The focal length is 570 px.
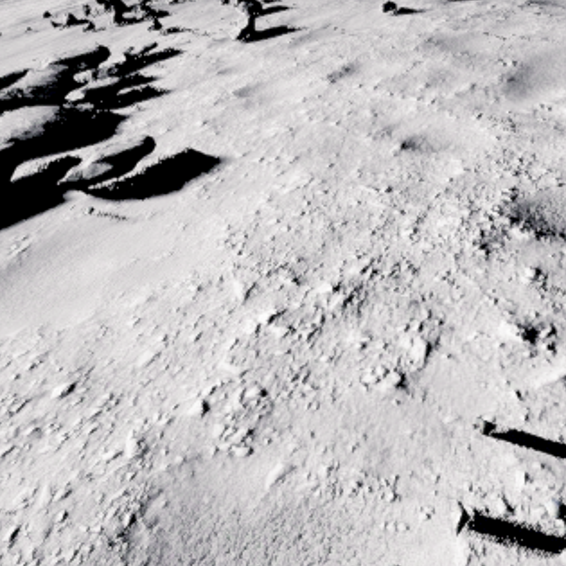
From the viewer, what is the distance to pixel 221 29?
9555 mm

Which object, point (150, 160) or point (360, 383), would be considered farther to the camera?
point (150, 160)

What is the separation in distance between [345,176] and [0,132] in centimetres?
410

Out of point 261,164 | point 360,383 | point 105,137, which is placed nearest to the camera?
point 360,383

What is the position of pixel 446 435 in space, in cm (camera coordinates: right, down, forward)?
(53, 49, 179)

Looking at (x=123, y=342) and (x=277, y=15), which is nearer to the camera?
(x=123, y=342)

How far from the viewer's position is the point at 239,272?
3.04m

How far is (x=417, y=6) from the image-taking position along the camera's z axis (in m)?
8.25

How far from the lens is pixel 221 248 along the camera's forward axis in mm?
3320

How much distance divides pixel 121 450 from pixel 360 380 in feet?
2.92

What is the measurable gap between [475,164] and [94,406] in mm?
2432

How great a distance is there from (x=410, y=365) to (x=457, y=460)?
1.52 ft

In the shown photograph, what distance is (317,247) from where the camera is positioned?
3037mm

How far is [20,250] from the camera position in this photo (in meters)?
4.05

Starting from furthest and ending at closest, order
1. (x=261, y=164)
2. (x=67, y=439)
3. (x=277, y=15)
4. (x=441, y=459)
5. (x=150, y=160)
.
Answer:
(x=277, y=15)
(x=150, y=160)
(x=261, y=164)
(x=67, y=439)
(x=441, y=459)

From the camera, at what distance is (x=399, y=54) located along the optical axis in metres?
5.91

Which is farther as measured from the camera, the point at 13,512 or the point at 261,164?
the point at 261,164

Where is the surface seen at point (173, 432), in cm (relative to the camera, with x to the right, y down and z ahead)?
(-38, 54, 219)

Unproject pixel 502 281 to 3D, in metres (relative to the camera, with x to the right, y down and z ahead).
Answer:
(0.94, -0.01, 2.34)

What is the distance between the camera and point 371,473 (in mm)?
1766

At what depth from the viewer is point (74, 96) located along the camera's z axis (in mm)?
7206

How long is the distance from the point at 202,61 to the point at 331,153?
4.92 metres

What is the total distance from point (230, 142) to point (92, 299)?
211cm
